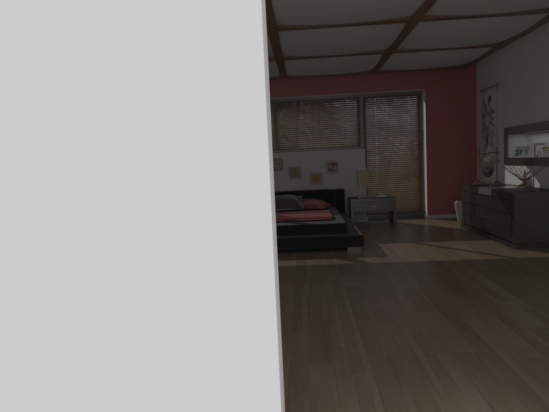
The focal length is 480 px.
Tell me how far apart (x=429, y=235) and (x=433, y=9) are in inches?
115

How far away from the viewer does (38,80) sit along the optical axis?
154 centimetres

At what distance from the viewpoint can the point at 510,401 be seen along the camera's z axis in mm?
2030

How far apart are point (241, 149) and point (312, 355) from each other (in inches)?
59.1

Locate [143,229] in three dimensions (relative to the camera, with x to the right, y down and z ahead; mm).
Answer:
(-431, 77, 1569)

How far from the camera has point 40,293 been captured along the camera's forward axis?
1613 millimetres

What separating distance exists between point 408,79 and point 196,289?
6.92m

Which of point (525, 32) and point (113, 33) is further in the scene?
point (525, 32)

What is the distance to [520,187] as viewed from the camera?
5.73 m

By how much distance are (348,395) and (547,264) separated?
312cm

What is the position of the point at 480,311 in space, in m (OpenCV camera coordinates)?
(1.38, 0.71, 3.18)

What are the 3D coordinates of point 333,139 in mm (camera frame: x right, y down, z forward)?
(987, -1114, 7996)

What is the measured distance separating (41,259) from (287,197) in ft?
18.5

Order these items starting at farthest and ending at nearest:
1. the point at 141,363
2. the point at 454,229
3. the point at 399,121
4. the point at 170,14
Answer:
1. the point at 399,121
2. the point at 454,229
3. the point at 141,363
4. the point at 170,14

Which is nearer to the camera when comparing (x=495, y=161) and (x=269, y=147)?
(x=269, y=147)

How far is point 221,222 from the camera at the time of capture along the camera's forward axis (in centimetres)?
155

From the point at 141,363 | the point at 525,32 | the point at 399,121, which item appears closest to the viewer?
the point at 141,363

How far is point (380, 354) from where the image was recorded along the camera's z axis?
2.56m

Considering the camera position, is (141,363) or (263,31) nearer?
(263,31)

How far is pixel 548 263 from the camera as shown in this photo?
14.5ft

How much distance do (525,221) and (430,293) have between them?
2.14m

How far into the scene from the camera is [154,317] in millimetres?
1596

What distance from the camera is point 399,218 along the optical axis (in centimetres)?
808
